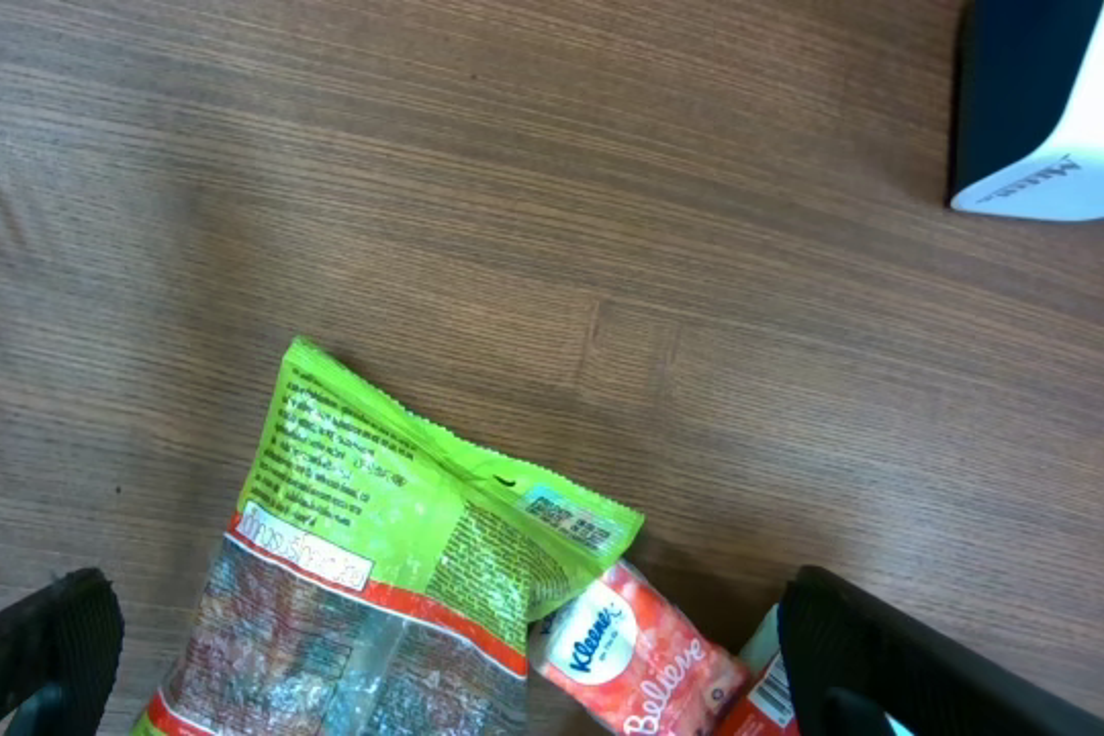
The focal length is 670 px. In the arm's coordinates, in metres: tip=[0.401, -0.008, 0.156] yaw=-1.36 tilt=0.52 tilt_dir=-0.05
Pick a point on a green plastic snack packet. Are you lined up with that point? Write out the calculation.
Green plastic snack packet: at (414, 542)
Spot straight below the gripper: (392, 485)
Error right in the image ≈ 0.008 m
Error up in the image ≈ -0.019 m
Image right, in the arm's axes = (cos(yaw), sin(yaw)) = (cos(-1.36), sin(-1.36)) = (0.209, -0.978)
Image up, in the arm's axes = (-sin(yaw), cos(yaw)) = (0.978, 0.209)
Move = error right * image right + error up * image up = 0.008 * (0.209, -0.978) + (-0.019) * (0.978, 0.209) = (-0.017, -0.012) m
Goal = tip + move = (0.401, -0.008) + (-0.017, -0.012) = (0.384, -0.020) m
Distance to move = sqrt((-0.017)^2 + (-0.012)^2) = 0.021 m
Lined up (within 0.02 m)? 0.021 >= 0.02, so no
